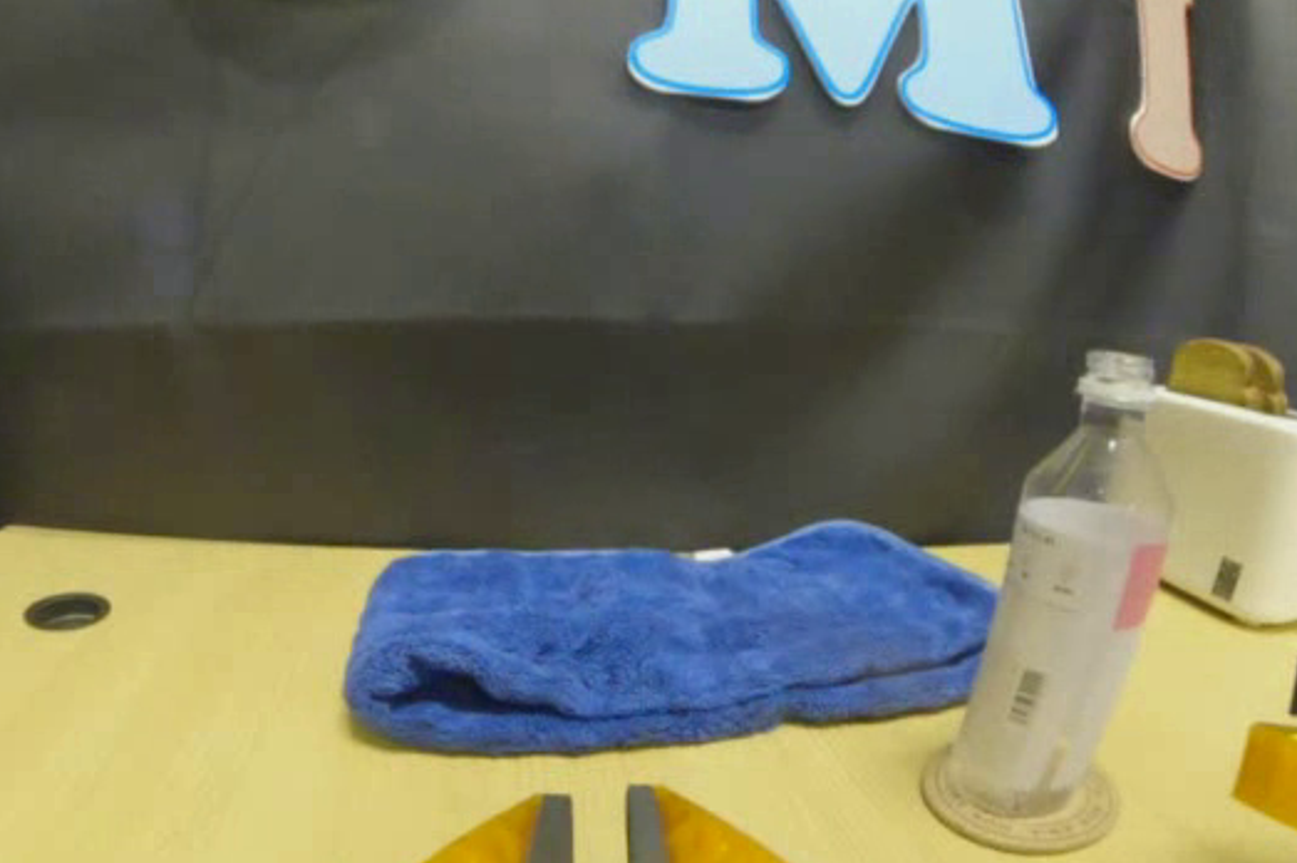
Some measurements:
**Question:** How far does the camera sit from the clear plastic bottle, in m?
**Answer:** Relative to the camera, the clear plastic bottle sits at a depth of 0.243 m.

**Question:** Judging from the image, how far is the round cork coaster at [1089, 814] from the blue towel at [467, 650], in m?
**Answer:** distance from the round cork coaster at [1089, 814] to the blue towel at [467, 650] is roughly 0.297 m

